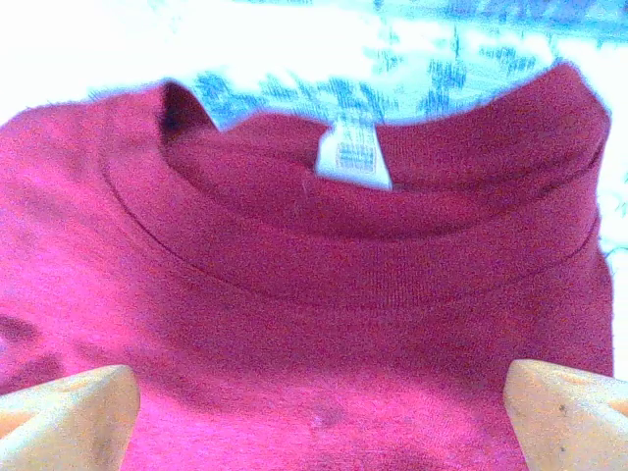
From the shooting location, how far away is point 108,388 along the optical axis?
0.270ft

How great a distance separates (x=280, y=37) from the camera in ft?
0.620

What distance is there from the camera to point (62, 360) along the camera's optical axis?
0.472 ft

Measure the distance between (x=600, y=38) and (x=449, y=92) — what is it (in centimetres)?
7.5

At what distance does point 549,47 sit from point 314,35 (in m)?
0.111

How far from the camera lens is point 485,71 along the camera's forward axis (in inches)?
6.95

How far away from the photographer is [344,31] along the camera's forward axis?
7.35 inches

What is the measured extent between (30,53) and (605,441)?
0.273 m

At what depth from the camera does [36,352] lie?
0.144m

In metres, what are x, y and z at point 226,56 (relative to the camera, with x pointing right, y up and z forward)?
(-0.045, 0.089, 0.189)

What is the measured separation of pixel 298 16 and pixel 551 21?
4.86 inches

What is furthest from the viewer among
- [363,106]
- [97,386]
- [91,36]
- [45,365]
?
[91,36]

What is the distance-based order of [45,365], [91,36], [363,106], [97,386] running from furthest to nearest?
[91,36], [363,106], [45,365], [97,386]

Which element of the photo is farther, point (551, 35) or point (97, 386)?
point (551, 35)

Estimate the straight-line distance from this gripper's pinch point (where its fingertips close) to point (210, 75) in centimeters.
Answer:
15.8

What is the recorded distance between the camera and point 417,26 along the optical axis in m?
0.184

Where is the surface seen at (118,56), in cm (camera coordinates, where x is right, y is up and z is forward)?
(-10.2, 9.2, 19.4)

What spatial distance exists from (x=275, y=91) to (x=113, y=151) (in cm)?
7.7

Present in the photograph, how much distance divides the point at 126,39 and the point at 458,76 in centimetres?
16.8

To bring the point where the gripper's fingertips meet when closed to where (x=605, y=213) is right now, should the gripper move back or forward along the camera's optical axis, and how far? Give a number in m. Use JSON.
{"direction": "forward", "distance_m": 0.066}

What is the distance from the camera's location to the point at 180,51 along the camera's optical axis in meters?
0.192

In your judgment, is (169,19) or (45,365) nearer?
(45,365)

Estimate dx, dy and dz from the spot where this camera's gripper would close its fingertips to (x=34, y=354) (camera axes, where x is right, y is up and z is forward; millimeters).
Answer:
(-109, -10, 51)

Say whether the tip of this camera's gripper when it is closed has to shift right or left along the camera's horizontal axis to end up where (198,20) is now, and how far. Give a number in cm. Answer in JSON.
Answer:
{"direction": "left", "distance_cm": 6.2}

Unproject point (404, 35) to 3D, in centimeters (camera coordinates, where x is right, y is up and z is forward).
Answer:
(4.2, 9.6, 18.4)

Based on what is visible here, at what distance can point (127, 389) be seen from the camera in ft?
0.298

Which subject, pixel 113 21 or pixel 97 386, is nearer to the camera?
pixel 97 386
